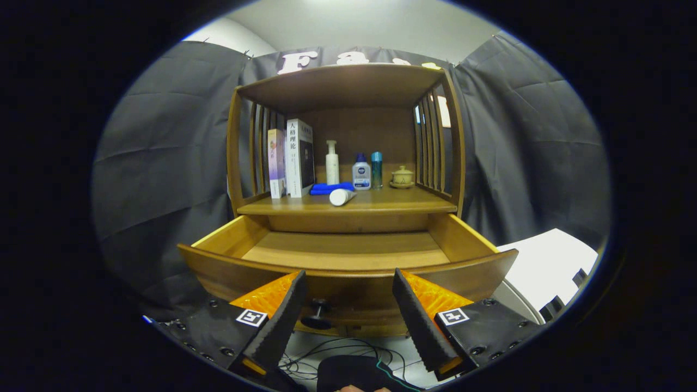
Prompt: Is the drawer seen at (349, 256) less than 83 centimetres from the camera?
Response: Yes.

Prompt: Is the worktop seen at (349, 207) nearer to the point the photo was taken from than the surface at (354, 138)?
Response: Yes.

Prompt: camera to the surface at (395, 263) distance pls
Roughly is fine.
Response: Around 33 centimetres.

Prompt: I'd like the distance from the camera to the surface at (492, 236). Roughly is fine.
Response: Around 80 centimetres.

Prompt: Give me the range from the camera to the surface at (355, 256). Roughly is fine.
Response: Around 36 centimetres.

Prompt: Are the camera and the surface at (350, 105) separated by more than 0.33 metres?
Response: Yes.

